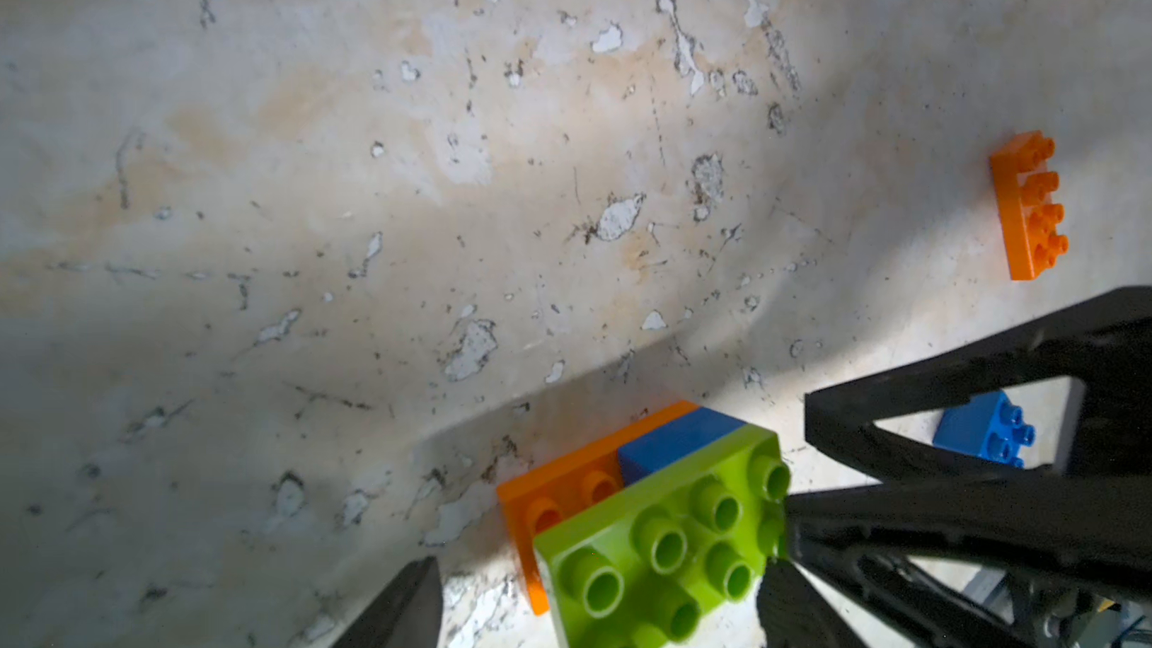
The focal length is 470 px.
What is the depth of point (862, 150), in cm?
19.0
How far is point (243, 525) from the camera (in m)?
0.100
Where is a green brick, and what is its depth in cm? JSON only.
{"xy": [665, 550], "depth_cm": 10.2}
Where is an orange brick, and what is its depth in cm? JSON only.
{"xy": [1029, 216], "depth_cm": 23.9}
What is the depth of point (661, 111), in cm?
14.5
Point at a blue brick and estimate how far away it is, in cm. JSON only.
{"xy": [703, 426], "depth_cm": 12.9}
